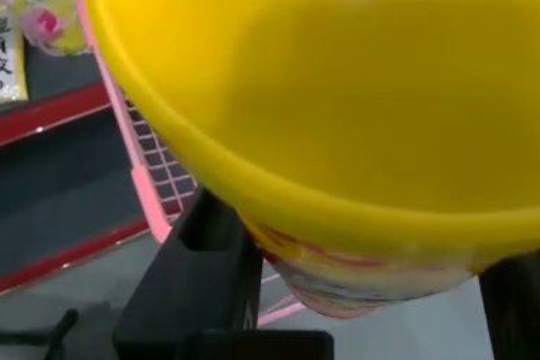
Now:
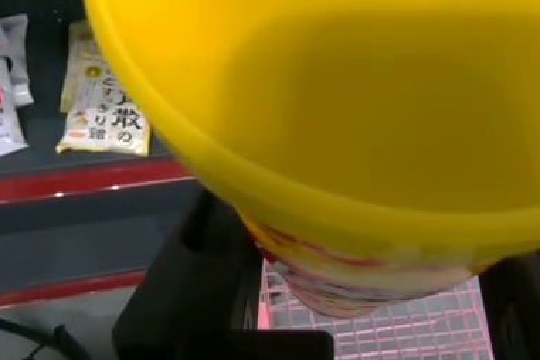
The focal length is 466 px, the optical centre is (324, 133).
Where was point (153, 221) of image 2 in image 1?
[84, 192]
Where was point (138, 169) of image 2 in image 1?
[20, 116]
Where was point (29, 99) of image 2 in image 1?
out of view
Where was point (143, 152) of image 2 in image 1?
[22, 97]
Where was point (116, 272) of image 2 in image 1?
[58, 251]
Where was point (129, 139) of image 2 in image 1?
[1, 87]
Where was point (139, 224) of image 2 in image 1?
[69, 199]
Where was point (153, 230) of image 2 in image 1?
[86, 200]
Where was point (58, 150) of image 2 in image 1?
out of view
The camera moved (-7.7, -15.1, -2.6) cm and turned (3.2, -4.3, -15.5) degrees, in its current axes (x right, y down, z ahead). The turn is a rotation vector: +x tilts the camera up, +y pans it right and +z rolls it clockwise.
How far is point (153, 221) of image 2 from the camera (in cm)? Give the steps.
Match in image 1: (84, 192)
Lens distortion: small
Corrected for the turn = (84, 192) rotated by (-3.2, 4.3, 15.5) degrees = (115, 156)
Disparity in y = 156 − 221 = -65 px
Pixels from centre = 156 − 133 = 23 px
Depth = (focal length × move down − pixels from centre × move ahead) ÷ disparity = (466 × (-15.1) − 23 × (-2.6)) ÷ (-65) = (-7036.6 − (-59.8)) ÷ (-65) = -6976.8 ÷ (-65) = 107.3 cm
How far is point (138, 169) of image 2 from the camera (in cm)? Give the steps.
Match in image 1: (20, 116)
Lens distortion: small
Corrected for the turn = (20, 116) rotated by (-3.2, 4.3, 15.5) degrees = (80, 70)
Disparity in y = 70 − 169 = -99 px
Pixels from centre = 70 − 133 = -63 px
Depth = (focal length × move down − pixels from centre × move ahead) ÷ disparity = (466 × (-15.1) − (-63) × (-2.6)) ÷ (-99) = (-7036.6 − 163.8) ÷ (-99) = -7200.4 ÷ (-99) = 72.7 cm
